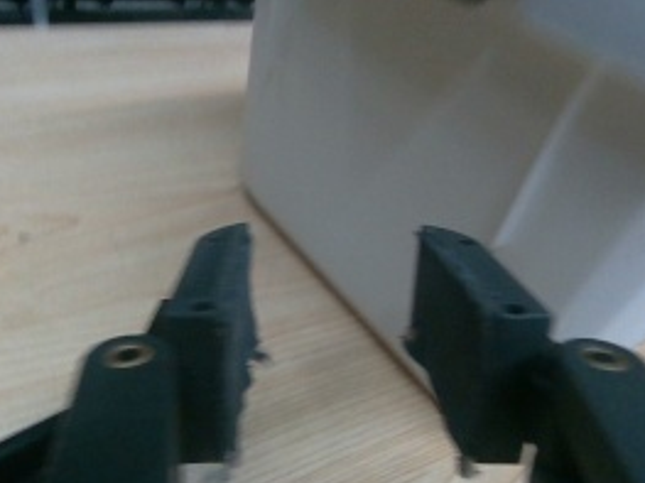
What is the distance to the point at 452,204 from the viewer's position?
0.482 feet

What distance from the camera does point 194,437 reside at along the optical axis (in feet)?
0.250

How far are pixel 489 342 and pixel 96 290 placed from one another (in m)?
0.150

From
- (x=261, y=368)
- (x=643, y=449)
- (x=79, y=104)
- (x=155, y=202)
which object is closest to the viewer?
(x=643, y=449)

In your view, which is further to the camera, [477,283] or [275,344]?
[275,344]

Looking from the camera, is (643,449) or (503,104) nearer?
(643,449)

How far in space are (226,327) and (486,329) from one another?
37mm

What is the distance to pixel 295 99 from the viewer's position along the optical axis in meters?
0.192

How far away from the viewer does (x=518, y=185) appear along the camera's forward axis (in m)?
0.128

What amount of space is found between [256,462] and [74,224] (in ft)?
0.399

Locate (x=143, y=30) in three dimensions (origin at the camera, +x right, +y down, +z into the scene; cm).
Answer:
(-12.6, -14.8, 36.7)

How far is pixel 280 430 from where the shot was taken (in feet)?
0.526

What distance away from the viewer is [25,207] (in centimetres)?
20.9

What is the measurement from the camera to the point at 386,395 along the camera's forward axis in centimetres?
17.9

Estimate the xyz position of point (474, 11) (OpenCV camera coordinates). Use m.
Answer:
(0.034, -0.052, 0.124)

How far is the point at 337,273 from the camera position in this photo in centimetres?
20.2

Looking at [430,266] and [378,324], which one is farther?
[378,324]

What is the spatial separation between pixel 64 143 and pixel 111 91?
59mm

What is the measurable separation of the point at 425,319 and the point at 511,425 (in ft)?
0.078

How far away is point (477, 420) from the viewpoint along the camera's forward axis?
0.081 metres

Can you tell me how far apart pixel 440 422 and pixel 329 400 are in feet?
0.121

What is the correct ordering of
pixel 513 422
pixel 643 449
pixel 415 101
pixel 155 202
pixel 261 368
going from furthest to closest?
pixel 155 202, pixel 261 368, pixel 415 101, pixel 513 422, pixel 643 449

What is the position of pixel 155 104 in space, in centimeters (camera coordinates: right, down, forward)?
(-9.4, -7.7, 29.3)
